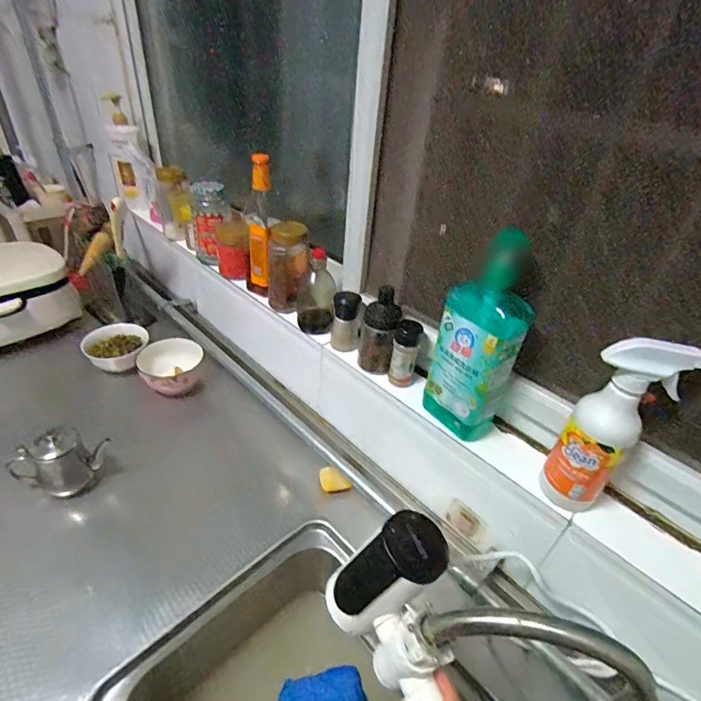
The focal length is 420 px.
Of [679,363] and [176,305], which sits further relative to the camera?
[176,305]

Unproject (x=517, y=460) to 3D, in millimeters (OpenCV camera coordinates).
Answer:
(220, 145, 556)

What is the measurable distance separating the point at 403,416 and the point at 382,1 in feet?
1.888

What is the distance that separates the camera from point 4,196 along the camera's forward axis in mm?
1211

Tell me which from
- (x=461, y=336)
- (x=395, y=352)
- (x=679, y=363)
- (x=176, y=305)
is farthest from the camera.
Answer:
(x=176, y=305)

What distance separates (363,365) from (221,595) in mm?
399

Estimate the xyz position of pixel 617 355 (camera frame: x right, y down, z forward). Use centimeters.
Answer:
(25.9, 0.5, 40.9)

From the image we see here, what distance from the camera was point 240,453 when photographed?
0.981 metres

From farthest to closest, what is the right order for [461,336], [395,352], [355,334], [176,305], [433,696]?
[176,305], [355,334], [395,352], [461,336], [433,696]

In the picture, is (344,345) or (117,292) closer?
(344,345)

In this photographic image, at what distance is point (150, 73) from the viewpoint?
112.0cm

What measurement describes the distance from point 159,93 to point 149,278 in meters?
0.547

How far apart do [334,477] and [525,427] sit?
35.3 centimetres

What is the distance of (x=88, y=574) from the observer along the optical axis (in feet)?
2.866

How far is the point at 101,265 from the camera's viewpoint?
983mm

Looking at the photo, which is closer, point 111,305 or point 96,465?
point 96,465

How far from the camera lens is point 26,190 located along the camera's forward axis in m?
1.234

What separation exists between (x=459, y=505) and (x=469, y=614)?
1.024 feet

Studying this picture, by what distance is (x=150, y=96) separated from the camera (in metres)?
1.195

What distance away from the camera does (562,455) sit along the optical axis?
47.7cm

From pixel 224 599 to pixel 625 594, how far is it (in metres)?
0.541

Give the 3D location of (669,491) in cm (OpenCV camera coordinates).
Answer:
(36.1, 15.9, 47.8)

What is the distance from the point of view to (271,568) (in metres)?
0.667
